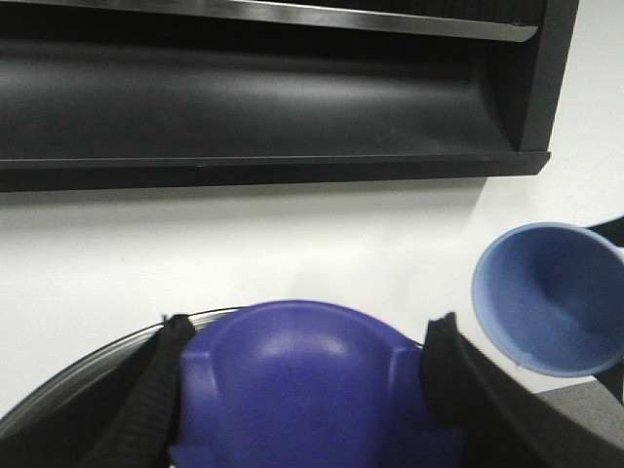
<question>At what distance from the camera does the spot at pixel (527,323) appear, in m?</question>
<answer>0.31</answer>
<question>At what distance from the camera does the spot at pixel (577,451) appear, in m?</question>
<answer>0.06</answer>
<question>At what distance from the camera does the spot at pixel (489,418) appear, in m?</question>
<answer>0.08</answer>
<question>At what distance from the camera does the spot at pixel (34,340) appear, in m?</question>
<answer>0.40</answer>
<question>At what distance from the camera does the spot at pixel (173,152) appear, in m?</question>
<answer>0.35</answer>
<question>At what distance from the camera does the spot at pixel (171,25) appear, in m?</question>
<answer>0.36</answer>
